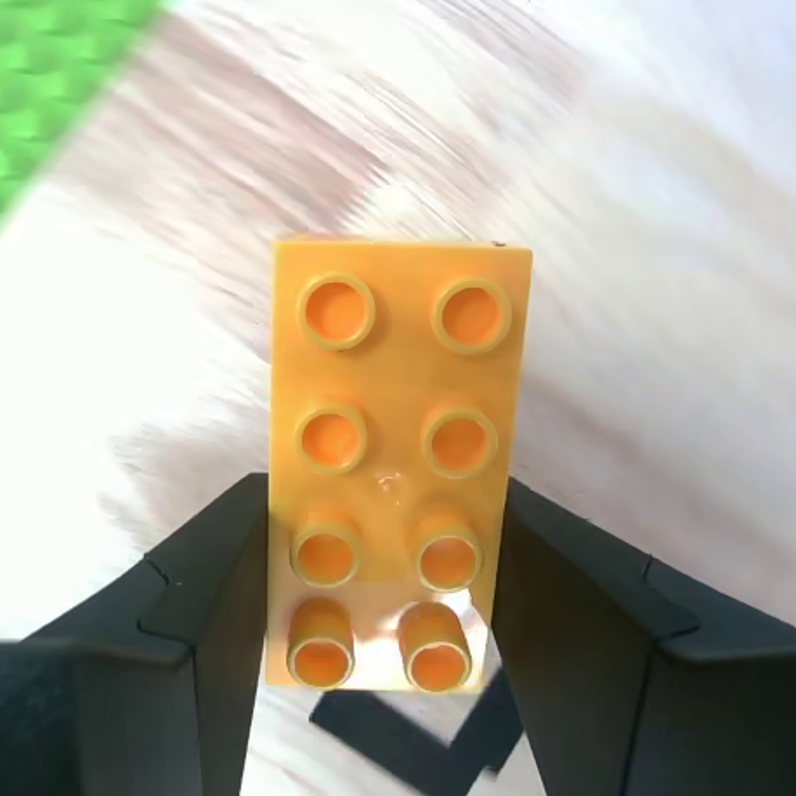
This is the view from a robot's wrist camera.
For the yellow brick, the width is 3 centimeters.
